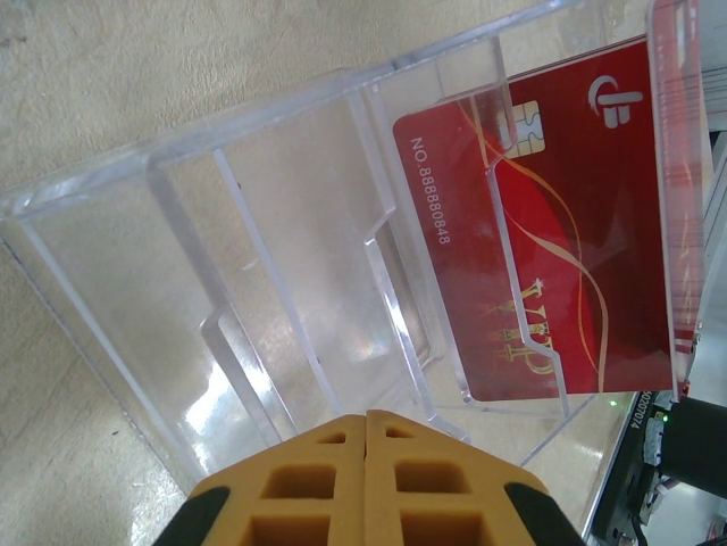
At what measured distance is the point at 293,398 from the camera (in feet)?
0.431

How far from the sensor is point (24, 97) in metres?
0.084

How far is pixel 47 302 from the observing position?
9.0cm

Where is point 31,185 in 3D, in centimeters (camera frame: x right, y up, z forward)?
(-6.5, 1.7, 8.6)

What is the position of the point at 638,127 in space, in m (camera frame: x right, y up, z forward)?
(0.053, 0.027, 0.083)

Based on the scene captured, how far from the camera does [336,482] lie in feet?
0.216

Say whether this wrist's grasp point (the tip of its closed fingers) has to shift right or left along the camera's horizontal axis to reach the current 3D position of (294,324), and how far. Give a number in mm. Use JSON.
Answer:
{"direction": "left", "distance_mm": 19}

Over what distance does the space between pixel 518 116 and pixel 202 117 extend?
7.2cm

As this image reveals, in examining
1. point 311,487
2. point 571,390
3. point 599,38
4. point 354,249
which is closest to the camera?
point 311,487

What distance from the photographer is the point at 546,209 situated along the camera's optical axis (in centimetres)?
9.9

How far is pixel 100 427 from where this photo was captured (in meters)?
0.099

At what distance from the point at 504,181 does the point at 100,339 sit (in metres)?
0.097

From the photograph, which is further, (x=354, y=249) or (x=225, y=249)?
(x=354, y=249)

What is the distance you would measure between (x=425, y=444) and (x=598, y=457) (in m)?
0.285

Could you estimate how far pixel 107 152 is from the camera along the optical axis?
0.308 feet

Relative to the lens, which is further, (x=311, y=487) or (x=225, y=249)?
(x=225, y=249)

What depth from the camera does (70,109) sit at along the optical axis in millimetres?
89

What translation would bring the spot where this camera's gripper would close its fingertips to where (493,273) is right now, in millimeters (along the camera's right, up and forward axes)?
(33, 33, 19)

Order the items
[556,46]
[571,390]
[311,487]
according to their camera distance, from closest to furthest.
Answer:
[311,487], [571,390], [556,46]

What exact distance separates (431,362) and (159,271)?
0.107 meters

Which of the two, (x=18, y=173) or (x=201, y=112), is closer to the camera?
(x=18, y=173)

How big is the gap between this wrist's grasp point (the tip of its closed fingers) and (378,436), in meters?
0.016

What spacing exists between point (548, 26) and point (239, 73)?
16.0 cm

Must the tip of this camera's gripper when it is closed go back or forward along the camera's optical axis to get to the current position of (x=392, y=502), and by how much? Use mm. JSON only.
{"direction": "back", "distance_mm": 34}

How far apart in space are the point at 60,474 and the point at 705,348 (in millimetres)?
588

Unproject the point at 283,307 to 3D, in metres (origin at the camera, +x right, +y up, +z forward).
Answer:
(-0.022, -0.011, 0.127)

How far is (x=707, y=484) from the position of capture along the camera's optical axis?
0.306m
